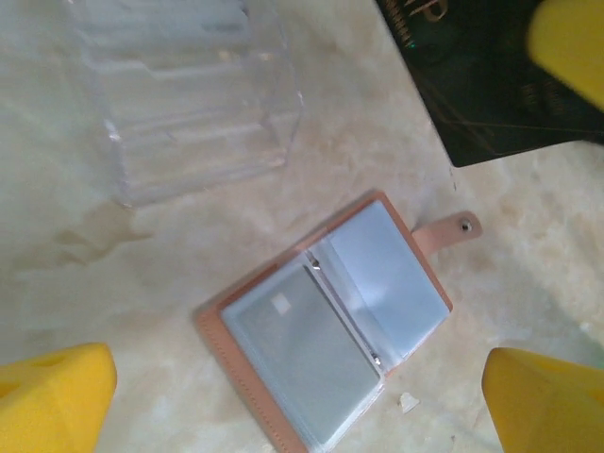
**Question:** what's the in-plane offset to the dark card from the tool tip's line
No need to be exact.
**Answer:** 7 centimetres to the right, 5 centimetres up

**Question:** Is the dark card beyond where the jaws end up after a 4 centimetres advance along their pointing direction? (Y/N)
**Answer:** Y

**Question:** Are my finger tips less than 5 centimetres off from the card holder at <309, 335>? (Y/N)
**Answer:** N

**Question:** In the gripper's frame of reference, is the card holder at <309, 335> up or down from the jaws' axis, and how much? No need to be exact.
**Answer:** 8 centimetres down

